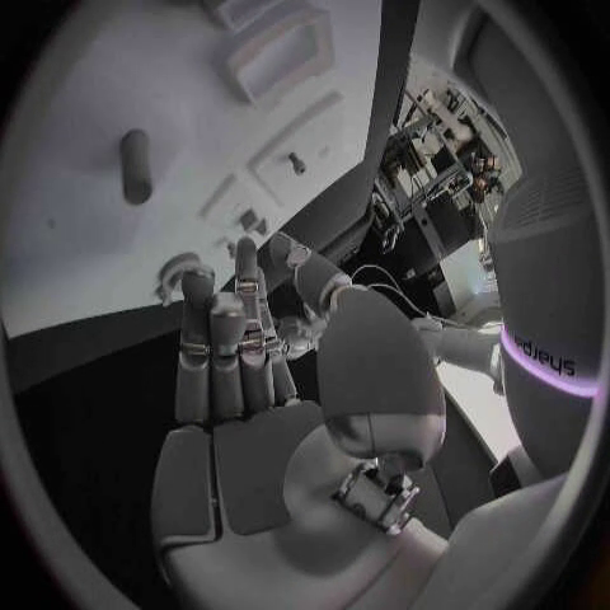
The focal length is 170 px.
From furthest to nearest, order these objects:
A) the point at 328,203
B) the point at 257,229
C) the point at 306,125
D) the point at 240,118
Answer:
the point at 328,203, the point at 257,229, the point at 306,125, the point at 240,118

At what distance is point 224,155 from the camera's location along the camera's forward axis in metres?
0.12

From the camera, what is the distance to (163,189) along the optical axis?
10.0cm

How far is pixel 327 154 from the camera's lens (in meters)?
0.19

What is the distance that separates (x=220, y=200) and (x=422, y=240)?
1.25m

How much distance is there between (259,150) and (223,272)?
211 mm

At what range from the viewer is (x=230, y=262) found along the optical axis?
0.30m

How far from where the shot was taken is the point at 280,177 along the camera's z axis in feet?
0.61

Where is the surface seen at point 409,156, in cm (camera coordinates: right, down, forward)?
(76.9, -83.1, 88.9)

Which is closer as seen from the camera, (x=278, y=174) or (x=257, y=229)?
(x=278, y=174)

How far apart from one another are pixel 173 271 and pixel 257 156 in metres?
0.15

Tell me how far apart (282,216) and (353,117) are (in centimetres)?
17.0

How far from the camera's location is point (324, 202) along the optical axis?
0.34 meters

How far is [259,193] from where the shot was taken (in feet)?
0.63

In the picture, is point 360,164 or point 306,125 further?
point 360,164

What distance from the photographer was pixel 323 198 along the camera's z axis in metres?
0.32

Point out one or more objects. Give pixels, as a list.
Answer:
- short cylinder [135, 167]

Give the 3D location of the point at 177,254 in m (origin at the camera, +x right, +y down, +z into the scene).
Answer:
(-0.152, -0.049, 0.175)
